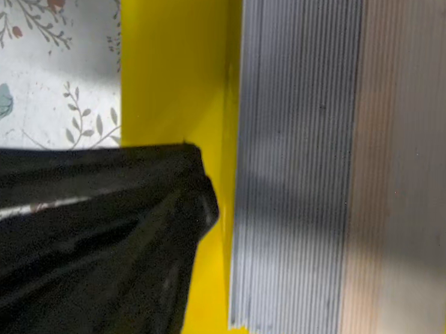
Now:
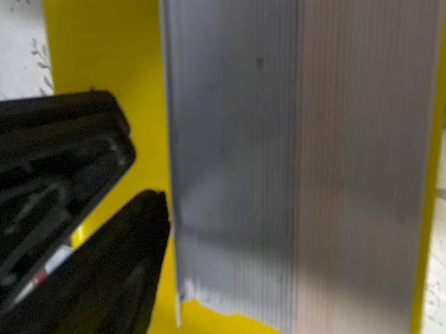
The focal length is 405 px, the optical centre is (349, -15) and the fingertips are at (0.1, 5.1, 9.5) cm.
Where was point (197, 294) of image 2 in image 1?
[248, 320]
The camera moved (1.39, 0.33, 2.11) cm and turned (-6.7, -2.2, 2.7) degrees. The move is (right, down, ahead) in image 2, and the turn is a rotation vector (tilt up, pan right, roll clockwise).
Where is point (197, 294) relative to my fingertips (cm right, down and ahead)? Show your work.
Match in image 1: (248, 320)
Lens distortion: small
Corrected for the turn = (248, 320) rotated by (6.7, 2.2, -2.7) degrees = (285, 248)
Shift in x = 285 - 197 = 88 px
Pixels from centre = 285 - 349 = -64 px
Depth = (focal length * move right - pixels from centre * move ahead) / shift = (405 * 1.39 - (-64) * 2.11) / 88 = (562.95 - (-135.04)) / 88 = 697.99 / 88 = 7.9 cm
Right of the camera ≈ -3.0 cm
Down from the camera ≈ 5.7 cm
From the fingertips = (right, down, depth) - fingertips = (-3.0, 5.7, 7.9) - (0.1, 5.1, 9.5) = (-3.1, 0.6, -1.6) cm
Is that point where the fingertips would close? maybe
